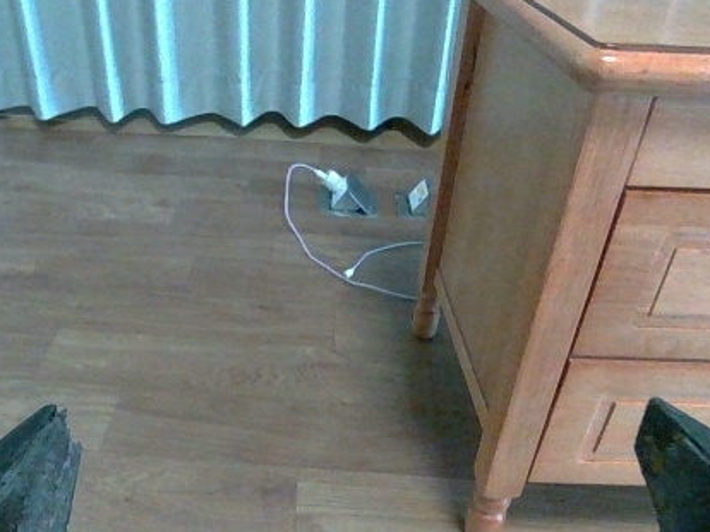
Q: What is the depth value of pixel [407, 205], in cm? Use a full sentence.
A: In this image, the depth of pixel [407, 205] is roughly 143 centimetres.
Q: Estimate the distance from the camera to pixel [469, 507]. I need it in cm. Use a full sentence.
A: Pixel [469, 507] lies at roughly 77 centimetres from the camera.
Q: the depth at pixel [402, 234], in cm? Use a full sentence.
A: The distance between the camera and pixel [402, 234] comes out to 132 centimetres.
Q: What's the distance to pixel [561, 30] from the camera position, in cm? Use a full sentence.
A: From where the picture was taken, pixel [561, 30] is about 48 centimetres away.
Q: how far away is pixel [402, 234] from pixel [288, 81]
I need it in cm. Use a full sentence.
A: Pixel [402, 234] lies at a distance from pixel [288, 81] of about 57 centimetres.
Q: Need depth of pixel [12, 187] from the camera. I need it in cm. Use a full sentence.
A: In this image, the depth of pixel [12, 187] is roughly 137 centimetres.
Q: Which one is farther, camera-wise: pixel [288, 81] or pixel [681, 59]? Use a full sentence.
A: Comparing pixel [681, 59] and pixel [288, 81], the more distant object is pixel [288, 81].
